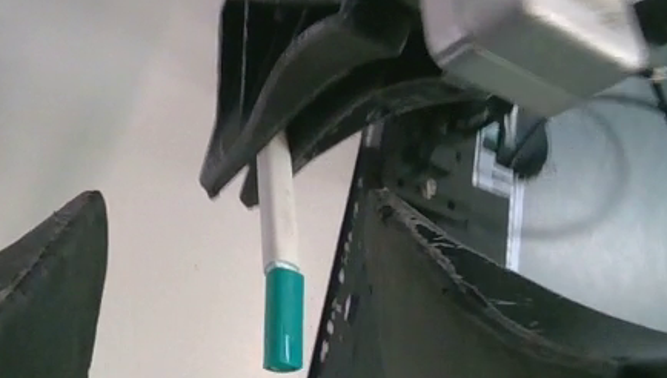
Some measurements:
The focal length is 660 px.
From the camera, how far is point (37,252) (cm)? Depth: 10.1 cm.
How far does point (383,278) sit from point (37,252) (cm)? 6.6 cm
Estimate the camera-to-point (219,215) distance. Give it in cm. Somewhere near 40.2 cm.
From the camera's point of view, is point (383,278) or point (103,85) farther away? Point (103,85) is the farther one.
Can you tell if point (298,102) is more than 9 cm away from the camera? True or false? True.
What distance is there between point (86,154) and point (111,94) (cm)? Roughly 4.4 cm in a straight line.
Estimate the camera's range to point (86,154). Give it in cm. 37.6 cm or so.
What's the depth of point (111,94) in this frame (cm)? Roughly 39.7 cm.
